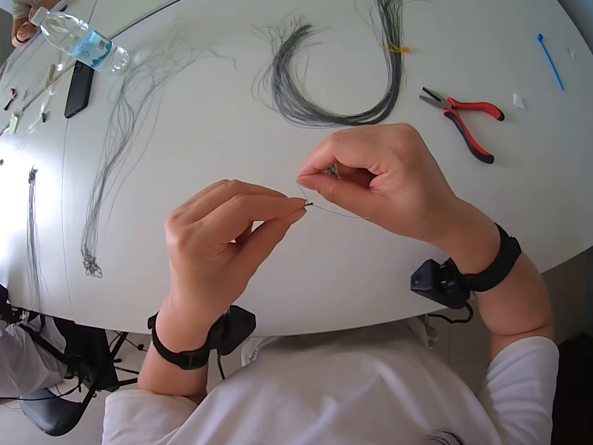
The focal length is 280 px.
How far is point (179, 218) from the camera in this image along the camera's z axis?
0.168 meters

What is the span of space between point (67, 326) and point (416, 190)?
1.176 m

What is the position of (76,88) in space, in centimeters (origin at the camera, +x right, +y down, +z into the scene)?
(-46.0, -28.7, 39.1)

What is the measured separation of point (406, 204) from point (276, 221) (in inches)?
3.45

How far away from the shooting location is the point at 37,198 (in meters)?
0.414

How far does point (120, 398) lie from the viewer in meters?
0.221

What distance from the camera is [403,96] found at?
0.980 ft

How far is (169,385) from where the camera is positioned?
25.0cm

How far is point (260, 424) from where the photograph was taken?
18.3cm

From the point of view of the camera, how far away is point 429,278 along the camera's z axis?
236 millimetres

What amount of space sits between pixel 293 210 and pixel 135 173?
29.7 cm

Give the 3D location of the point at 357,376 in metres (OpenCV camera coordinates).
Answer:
(0.063, 0.145, 0.228)

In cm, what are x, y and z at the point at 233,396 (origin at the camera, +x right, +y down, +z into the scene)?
(-5.3, 16.6, 21.7)

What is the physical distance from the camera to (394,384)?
21.4cm

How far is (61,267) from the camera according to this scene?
1.261ft
